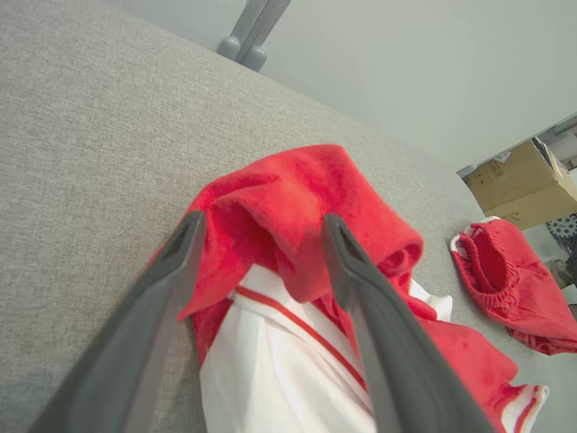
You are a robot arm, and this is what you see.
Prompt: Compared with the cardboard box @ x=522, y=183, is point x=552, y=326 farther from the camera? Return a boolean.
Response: False

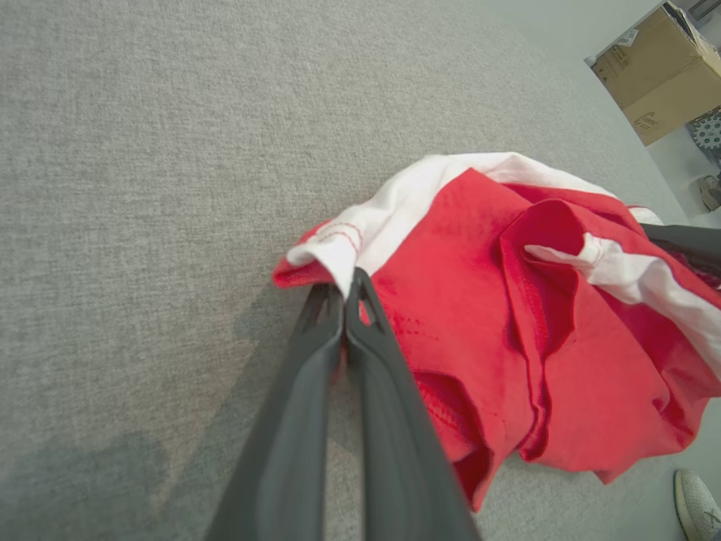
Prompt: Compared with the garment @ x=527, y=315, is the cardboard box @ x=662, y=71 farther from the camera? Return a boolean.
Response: True

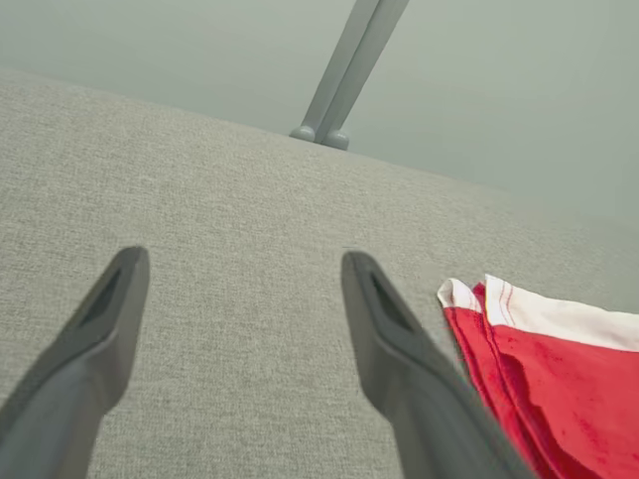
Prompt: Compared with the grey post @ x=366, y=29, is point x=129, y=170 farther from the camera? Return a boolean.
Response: False

